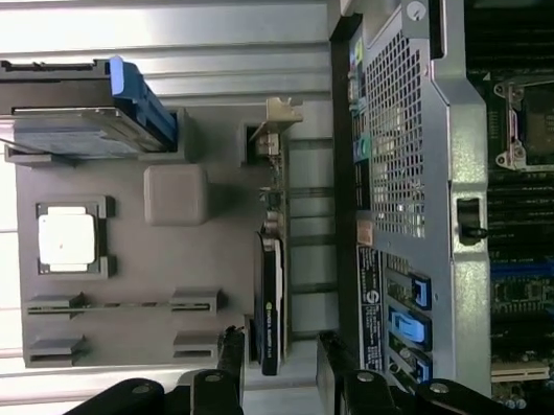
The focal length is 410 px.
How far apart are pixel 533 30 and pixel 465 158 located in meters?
0.232

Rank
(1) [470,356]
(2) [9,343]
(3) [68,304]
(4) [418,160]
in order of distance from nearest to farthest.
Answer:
(1) [470,356]
(4) [418,160]
(3) [68,304]
(2) [9,343]

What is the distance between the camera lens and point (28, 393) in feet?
1.074

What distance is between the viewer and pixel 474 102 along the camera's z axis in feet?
0.581

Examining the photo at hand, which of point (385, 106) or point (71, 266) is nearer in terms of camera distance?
point (385, 106)

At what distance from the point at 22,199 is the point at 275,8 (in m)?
0.256

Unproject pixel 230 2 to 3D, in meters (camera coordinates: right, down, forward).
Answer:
(-0.038, -0.168, 0.340)

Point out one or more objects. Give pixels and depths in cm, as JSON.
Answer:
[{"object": "gpu", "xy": [272, 290], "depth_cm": 25.9}]

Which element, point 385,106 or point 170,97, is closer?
point 385,106

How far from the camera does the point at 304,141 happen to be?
13.49 inches

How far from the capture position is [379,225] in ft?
0.892

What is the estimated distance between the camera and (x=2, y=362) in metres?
0.326

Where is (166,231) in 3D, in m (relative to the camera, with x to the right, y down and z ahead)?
(-0.089, 0.020, 0.330)

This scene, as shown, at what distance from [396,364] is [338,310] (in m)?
0.062

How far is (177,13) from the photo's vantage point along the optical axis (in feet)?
1.104

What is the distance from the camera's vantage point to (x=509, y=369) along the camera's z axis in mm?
322

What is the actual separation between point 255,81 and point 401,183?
6.54 inches

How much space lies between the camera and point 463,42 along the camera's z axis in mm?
192
